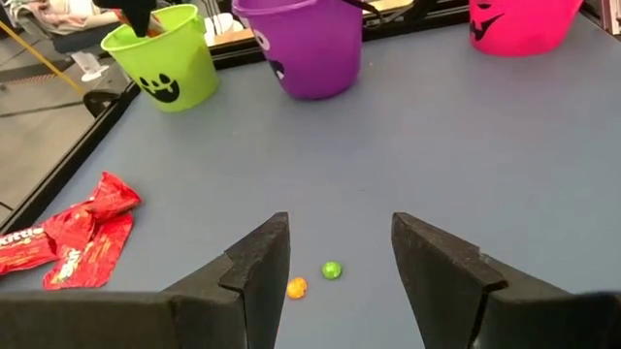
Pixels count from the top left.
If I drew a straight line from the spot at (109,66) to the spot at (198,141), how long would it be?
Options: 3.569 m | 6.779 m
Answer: 3.569 m
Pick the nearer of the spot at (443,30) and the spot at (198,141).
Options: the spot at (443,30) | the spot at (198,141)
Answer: the spot at (198,141)
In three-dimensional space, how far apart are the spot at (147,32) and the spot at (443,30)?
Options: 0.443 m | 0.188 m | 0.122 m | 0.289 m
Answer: 0.443 m
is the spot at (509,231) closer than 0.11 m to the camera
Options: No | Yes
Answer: No
